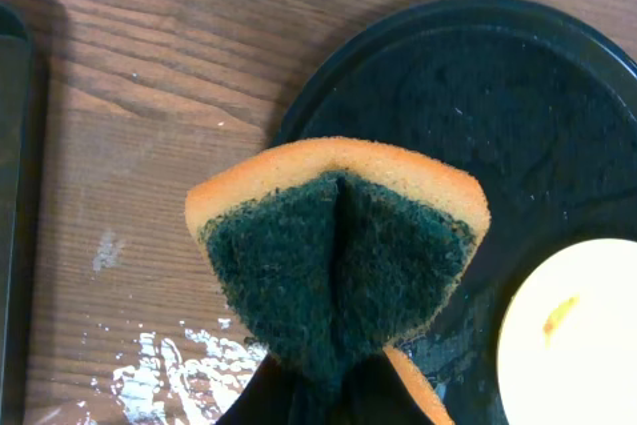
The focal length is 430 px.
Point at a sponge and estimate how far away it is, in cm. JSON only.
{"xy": [337, 225], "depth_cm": 7.0}
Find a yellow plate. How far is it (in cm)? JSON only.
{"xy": [619, 351], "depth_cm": 33.2}
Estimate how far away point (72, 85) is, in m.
0.272
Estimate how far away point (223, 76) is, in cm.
29.2
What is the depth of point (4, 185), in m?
0.259
